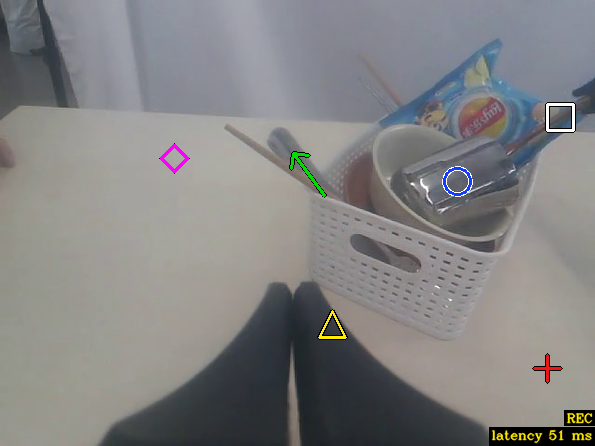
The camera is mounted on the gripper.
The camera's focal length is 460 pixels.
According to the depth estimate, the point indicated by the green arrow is 13 inches from the camera.
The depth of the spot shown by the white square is 17 inches.
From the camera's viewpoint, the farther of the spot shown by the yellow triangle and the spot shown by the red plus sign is the spot shown by the red plus sign.
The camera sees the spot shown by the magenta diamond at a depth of 23 inches.
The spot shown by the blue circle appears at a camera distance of 13 inches.
